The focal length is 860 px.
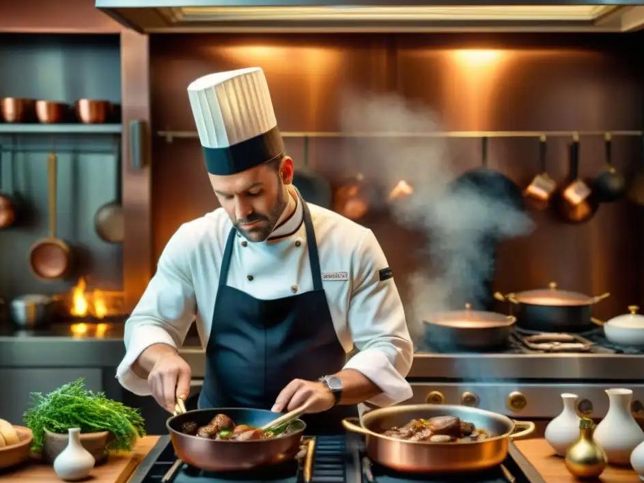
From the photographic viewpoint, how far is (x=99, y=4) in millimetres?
2778

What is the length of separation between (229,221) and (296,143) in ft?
5.13

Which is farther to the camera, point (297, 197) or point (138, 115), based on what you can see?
point (138, 115)

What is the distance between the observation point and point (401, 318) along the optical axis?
2.47 metres

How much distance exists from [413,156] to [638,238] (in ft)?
3.77

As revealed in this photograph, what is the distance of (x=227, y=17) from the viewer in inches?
142

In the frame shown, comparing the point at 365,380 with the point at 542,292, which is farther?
the point at 542,292

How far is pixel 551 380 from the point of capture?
11.4 feet

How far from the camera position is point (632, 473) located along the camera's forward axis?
197 cm

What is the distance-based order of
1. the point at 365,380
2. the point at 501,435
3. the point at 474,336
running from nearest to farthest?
the point at 501,435, the point at 365,380, the point at 474,336

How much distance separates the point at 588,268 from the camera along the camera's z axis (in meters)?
4.16

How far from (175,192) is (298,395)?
2.32 meters

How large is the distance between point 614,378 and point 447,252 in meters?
1.00

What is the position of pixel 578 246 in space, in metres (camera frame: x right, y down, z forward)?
(1.23, 0.02, 4.15)

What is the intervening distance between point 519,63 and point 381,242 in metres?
1.07

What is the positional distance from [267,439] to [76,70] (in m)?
2.83

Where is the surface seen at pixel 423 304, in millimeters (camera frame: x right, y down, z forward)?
(482, 300, 4117)

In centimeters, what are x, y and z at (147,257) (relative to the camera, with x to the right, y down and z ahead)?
(-77, 7, 382)

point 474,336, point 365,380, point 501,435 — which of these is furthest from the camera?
point 474,336

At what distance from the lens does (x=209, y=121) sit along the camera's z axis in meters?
2.23

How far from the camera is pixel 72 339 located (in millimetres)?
3548

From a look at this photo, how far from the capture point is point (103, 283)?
414 centimetres

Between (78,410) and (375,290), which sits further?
(375,290)
